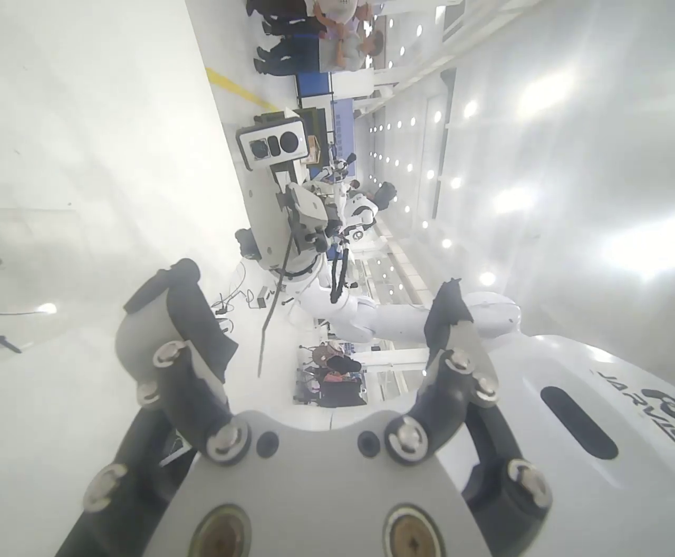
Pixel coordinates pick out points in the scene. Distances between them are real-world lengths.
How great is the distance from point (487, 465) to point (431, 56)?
692.2 centimetres

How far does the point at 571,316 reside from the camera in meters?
3.55

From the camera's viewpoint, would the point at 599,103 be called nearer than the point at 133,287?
No

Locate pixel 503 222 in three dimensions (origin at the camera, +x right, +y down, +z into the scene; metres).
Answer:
(3.236, -0.976, 4.261)

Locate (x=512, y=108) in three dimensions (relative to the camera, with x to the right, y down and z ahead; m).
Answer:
(3.091, -2.772, 3.874)

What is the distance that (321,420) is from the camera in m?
0.33

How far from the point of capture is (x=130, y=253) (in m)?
0.29

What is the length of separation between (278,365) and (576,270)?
440.7 cm

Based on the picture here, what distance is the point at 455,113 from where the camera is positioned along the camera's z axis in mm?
4860

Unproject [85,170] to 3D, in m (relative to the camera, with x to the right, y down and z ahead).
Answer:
(-0.251, -0.111, 0.246)

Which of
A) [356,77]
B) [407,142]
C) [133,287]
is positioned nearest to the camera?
[133,287]

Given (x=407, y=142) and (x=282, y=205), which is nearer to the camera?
(x=282, y=205)

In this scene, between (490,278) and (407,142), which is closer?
(490,278)

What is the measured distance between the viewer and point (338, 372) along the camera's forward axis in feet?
12.45

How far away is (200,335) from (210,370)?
0.049ft

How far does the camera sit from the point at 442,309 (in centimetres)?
10.4

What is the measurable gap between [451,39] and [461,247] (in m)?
3.86

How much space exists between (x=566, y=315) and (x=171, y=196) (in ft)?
16.89

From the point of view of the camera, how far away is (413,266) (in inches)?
240.71

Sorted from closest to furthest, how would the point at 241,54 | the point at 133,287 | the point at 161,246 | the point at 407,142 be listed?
the point at 133,287 < the point at 161,246 < the point at 241,54 < the point at 407,142

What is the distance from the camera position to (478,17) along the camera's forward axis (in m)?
3.85

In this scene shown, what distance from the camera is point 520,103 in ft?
12.33

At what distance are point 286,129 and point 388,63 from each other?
24.161 ft
